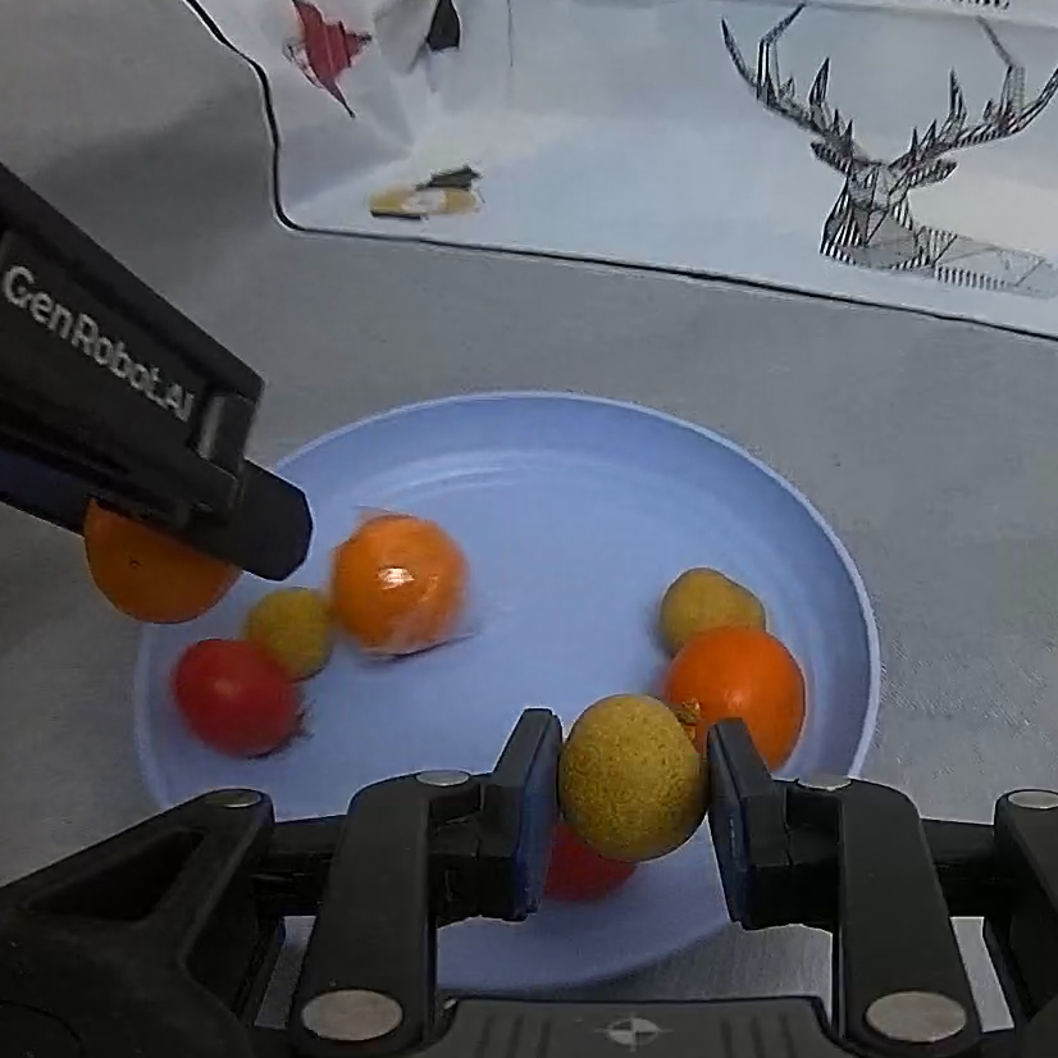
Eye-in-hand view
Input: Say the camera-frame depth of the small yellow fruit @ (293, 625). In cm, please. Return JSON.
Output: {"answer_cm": 24.2}
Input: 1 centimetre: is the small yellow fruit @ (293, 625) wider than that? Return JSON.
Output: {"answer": true}
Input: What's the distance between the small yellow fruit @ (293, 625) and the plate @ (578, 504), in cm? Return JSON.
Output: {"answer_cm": 9.9}
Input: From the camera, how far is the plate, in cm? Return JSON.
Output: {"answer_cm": 30.1}
